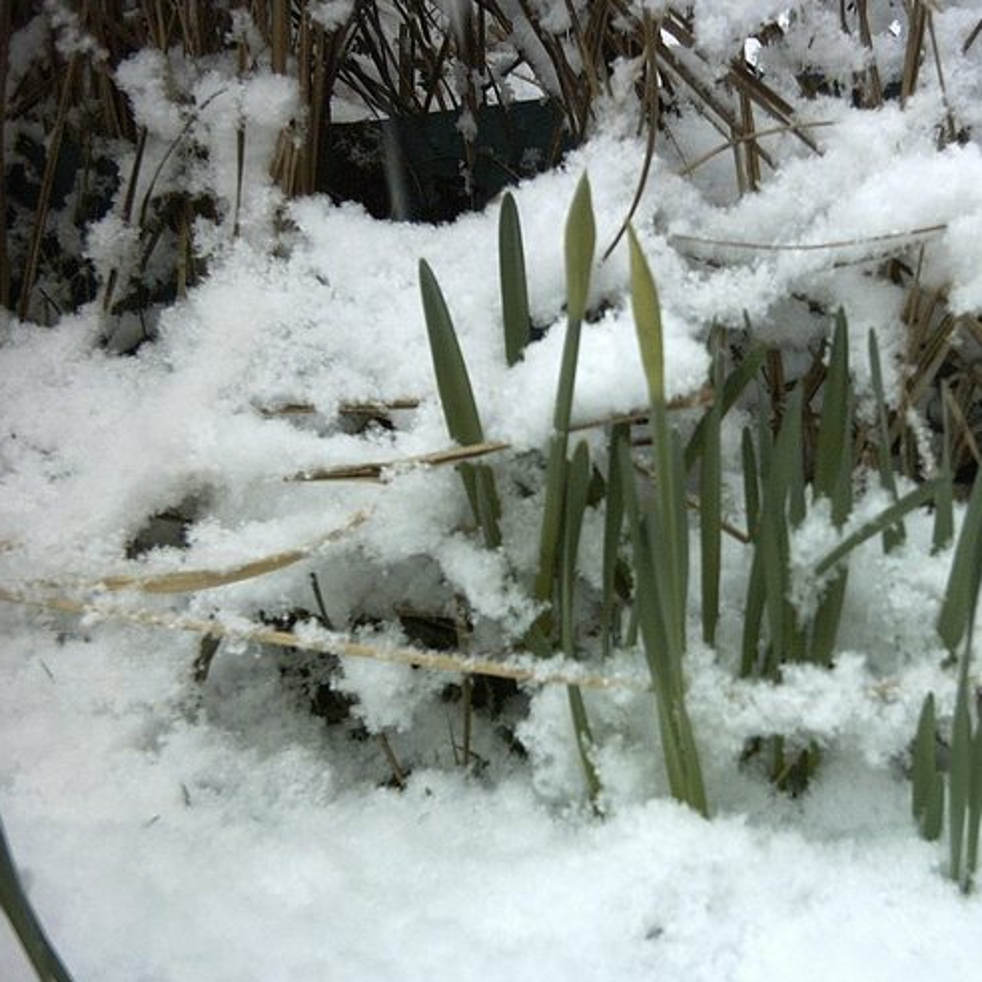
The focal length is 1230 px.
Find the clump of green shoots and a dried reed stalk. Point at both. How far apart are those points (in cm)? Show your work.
Clump of green shoots: at (773, 507), depth: about 34.5 cm
Dried reed stalk: at (478, 448), depth: about 37.4 cm
Difference across the image: about 8.9 cm
Depth difference = 37.4 - 34.5 = 2.9 cm
Distance = sqrt(difference across the image^2 + depth difference^2) = sqrt(8.9^2 + 2.9^2) = 9.4 cm
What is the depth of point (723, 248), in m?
0.441
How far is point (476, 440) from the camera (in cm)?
37.7
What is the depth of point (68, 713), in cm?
39.9
